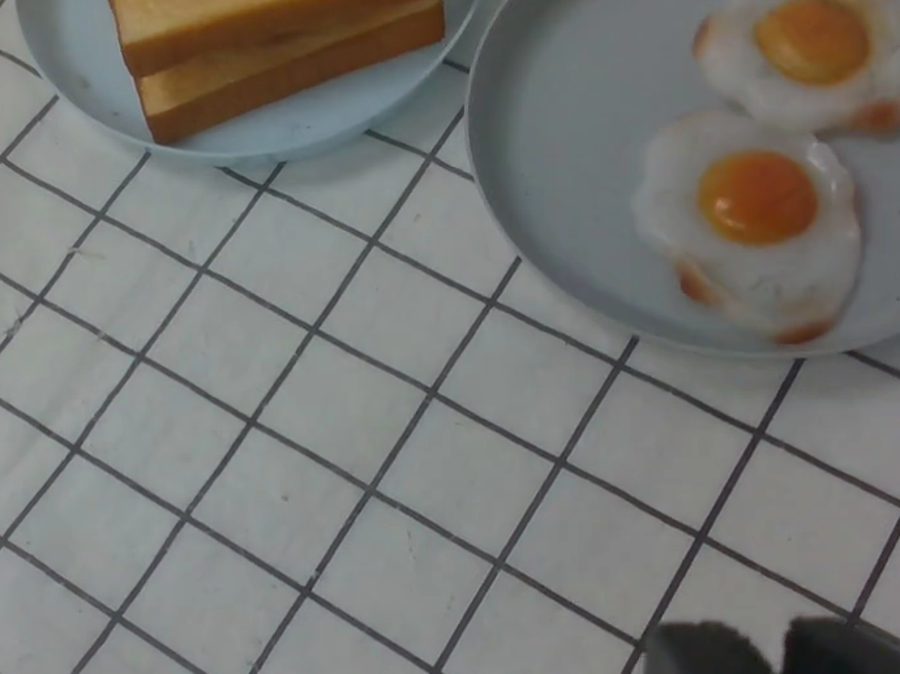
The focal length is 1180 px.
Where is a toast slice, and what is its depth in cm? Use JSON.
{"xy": [217, 87], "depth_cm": 44.0}
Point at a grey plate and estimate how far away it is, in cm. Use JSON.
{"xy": [587, 77], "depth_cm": 43.6}
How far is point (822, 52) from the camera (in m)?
0.416
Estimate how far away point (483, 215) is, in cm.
42.6
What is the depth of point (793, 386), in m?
0.386
